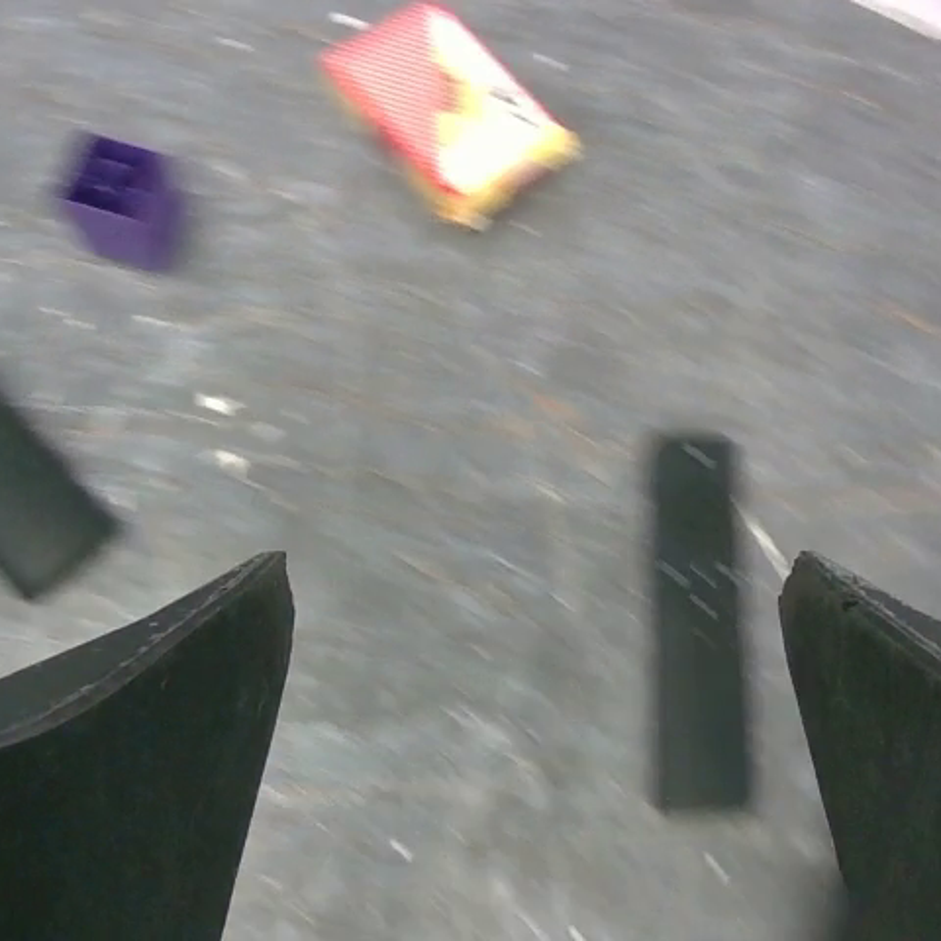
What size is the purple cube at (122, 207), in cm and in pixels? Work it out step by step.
Actual span ≈ 4.5 cm
Endpoints: (109, 257), (139, 148)
Apparent span = √((139 − 109)² + (257 − 148)²) = 113 px
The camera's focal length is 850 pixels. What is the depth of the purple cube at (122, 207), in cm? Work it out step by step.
Distance from the camera = focal length × actual span / apparent span = 850 × 4.5 / 113 = 33.8 cm
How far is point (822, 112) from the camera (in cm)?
43.5
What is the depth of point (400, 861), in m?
0.301
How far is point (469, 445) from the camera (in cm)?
35.1
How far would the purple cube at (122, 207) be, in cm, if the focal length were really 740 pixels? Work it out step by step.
Distance from the camera = focal length × actual span / apparent span = 740 × 4.5 / 113 = 29.5 cm
